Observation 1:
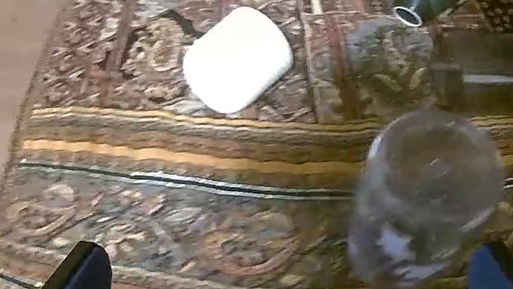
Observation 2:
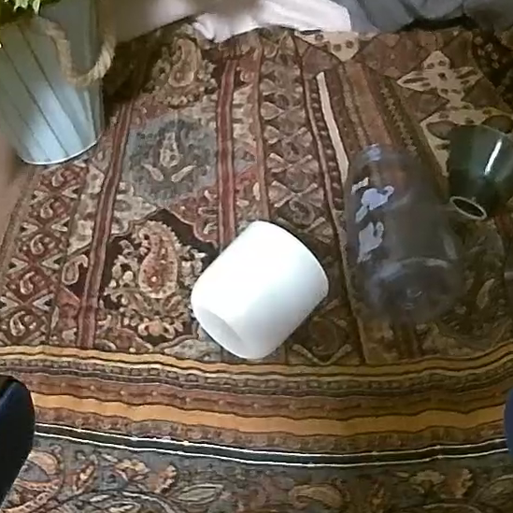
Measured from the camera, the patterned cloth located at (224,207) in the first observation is 309 mm away.
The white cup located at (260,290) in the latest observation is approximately 87 mm in width.
